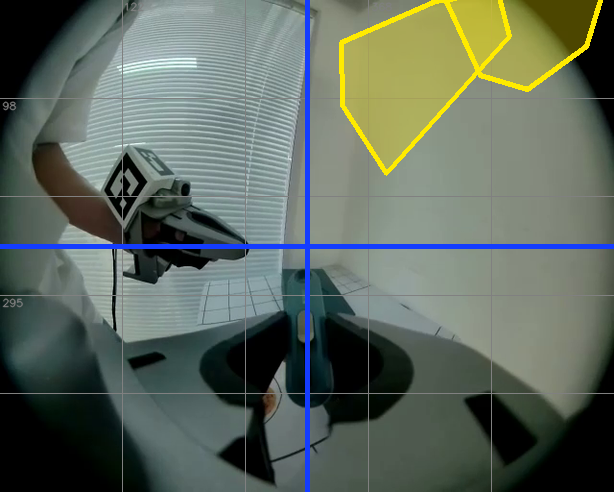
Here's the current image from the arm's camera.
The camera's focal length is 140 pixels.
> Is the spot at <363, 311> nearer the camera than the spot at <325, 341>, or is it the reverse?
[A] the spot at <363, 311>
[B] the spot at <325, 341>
B
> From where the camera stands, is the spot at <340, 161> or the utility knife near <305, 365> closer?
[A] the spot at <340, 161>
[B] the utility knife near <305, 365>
B
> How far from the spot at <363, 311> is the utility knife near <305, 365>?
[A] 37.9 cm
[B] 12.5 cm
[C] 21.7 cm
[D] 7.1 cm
A
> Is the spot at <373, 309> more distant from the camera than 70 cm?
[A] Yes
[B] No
B
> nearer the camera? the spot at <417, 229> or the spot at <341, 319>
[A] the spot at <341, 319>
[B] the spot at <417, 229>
A
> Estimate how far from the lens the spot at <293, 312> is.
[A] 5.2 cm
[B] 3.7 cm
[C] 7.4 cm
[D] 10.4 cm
D
